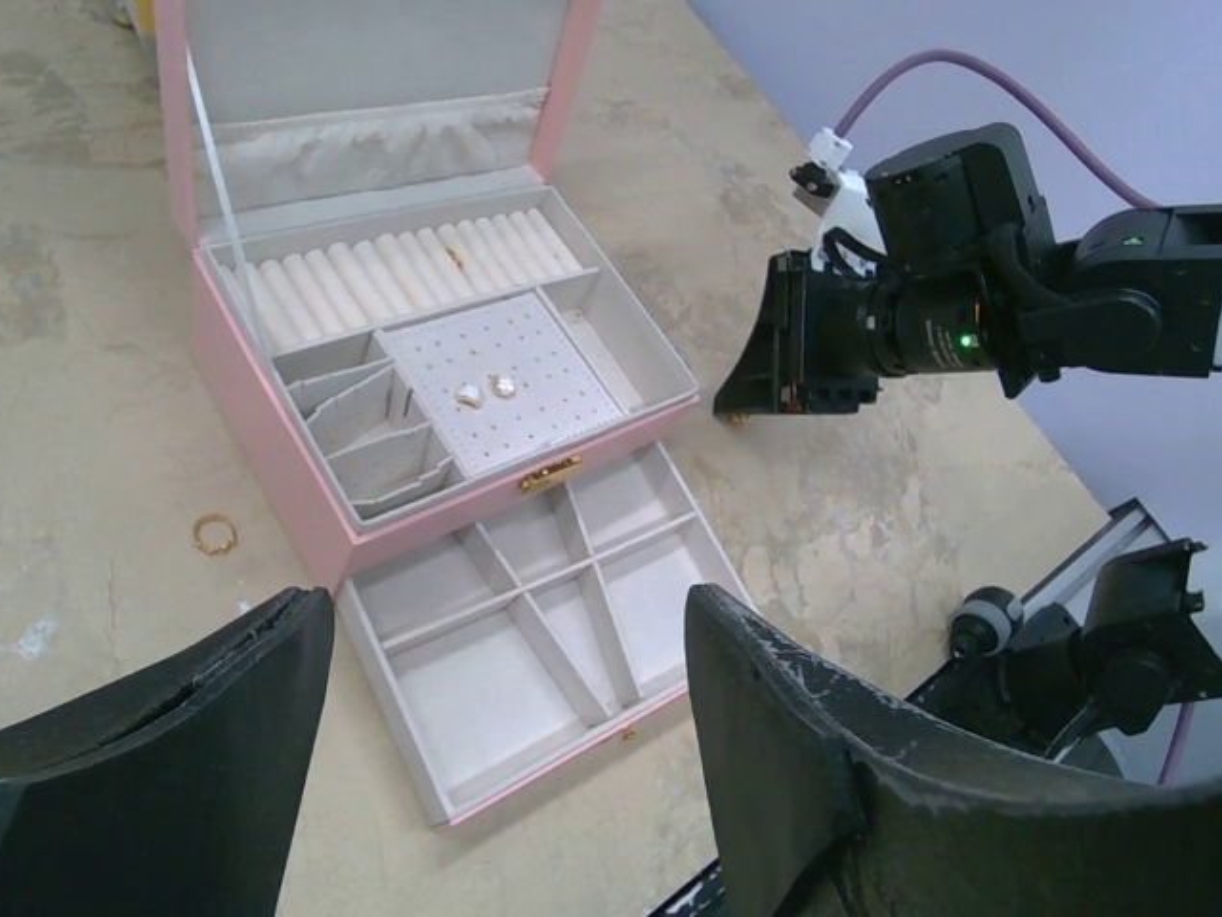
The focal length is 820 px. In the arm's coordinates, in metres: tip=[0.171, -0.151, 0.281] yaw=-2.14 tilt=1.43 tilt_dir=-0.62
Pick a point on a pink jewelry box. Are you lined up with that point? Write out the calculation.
Pink jewelry box: pixel (449, 377)
Spot straight below the gripper: (305, 843)
Gap right in the image ≈ 0.028 m
Gap up in the image ≈ 0.212 m
Image right, in the arm's axes = (cos(yaw), sin(yaw)) = (cos(-2.14), sin(-2.14)) = (-0.539, -0.842)
Image up, in the arm's axes = (-sin(yaw), cos(yaw)) = (0.842, -0.539)
Move = gap right · image right + gap up · image up = 0.028 · (-0.539, -0.842) + 0.212 · (0.842, -0.539) = (0.163, -0.138) m
Goal = tip + move = (0.171, -0.151) + (0.163, -0.138) = (0.334, -0.289) m
Length of the move = √(0.163² + (-0.138)²) = 0.214 m
Lined up (within 0.02 m)? 0.214 ≥ 0.02, so no
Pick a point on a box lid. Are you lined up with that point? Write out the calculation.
Box lid: pixel (365, 94)
Spot straight below the gripper: (305, 843)
Gap right in the image ≈ -0.043 m, ignoring height (the point only appears right of the landing spot because of the viewpoint)
Gap up in the image ≈ 0.326 m
Image right, in the arm's axes = (cos(yaw), sin(yaw)) = (cos(-2.14), sin(-2.14)) = (-0.539, -0.842)
Image up, in the arm's axes = (-sin(yaw), cos(yaw)) = (0.842, -0.539)
Move = gap right · image right + gap up · image up = -0.043 · (-0.539, -0.842) + 0.326 · (0.842, -0.539) = (0.298, -0.140) m
Goal = tip + move = (0.171, -0.151) + (0.298, -0.140) = (0.469, -0.291) m
Length of the move = √(0.298² + (-0.140)²) = 0.329 m
Lined up (within 0.02 m)? 0.329 ≥ 0.02, so no
